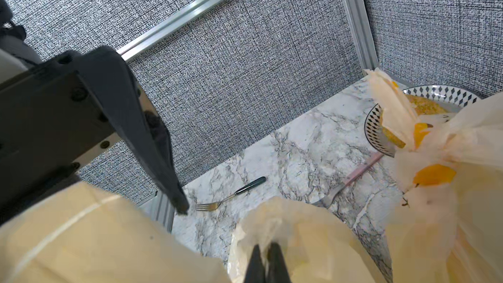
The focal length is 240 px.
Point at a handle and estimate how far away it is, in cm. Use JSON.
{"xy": [260, 181], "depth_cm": 61.6}
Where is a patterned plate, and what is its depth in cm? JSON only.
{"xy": [452, 97], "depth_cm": 49.5}
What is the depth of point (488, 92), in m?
0.461
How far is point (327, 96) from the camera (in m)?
0.834
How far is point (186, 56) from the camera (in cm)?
68.7
